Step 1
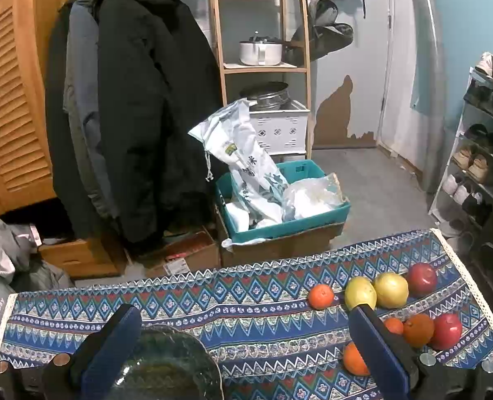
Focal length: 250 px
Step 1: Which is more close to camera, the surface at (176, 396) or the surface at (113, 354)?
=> The surface at (113, 354) is closer.
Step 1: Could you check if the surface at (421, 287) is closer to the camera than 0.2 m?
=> no
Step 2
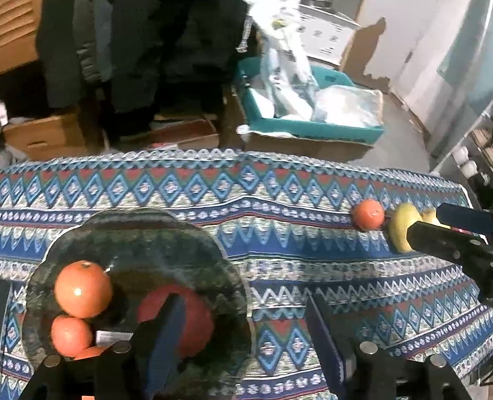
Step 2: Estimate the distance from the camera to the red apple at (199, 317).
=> About 0.198 m from the camera.
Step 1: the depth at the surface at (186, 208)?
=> 0.753 m, roughly.
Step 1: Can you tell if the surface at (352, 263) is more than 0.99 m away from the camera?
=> no
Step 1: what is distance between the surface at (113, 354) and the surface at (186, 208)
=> About 0.695 m.
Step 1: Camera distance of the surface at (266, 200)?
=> 0.706 m from the camera.
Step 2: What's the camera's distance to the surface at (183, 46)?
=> About 0.489 m from the camera.
